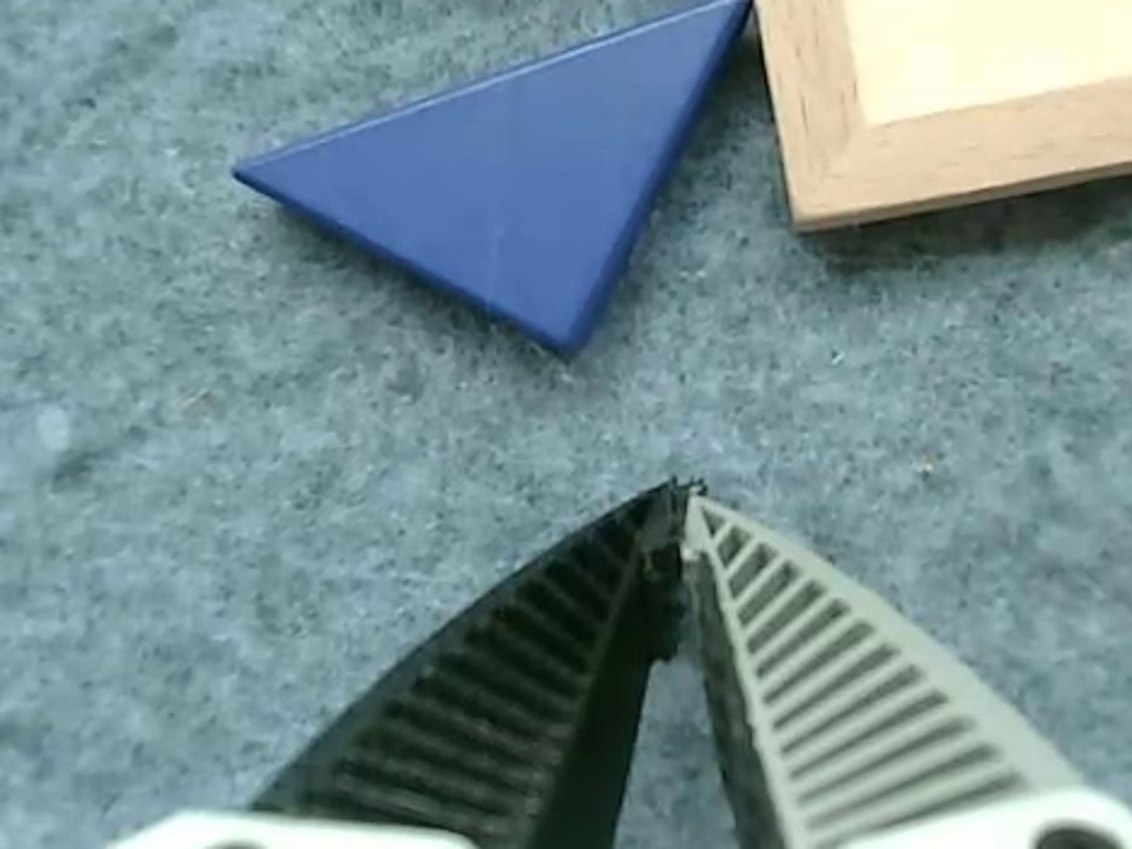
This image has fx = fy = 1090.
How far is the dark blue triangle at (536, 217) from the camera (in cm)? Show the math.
True span ≈ 3.3 cm
Edge pixels: (488, 77), (580, 344)
Span in pixels = sqrt((580 - 488)^2 + (344 - 77)^2) = 282 px
Depth = focal length * true span / span in pixels = 1090 * 3.3 / 282 = 12.8 cm
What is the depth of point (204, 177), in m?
0.14
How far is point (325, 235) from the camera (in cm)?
14.0
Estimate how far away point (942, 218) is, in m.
0.13
